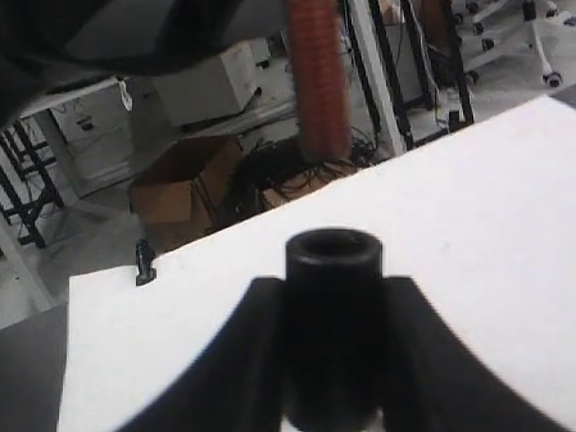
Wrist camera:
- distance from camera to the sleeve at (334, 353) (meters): 0.108
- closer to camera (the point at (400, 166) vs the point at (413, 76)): point at (400, 166)
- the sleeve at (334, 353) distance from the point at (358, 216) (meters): 0.568
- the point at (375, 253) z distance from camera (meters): 0.107
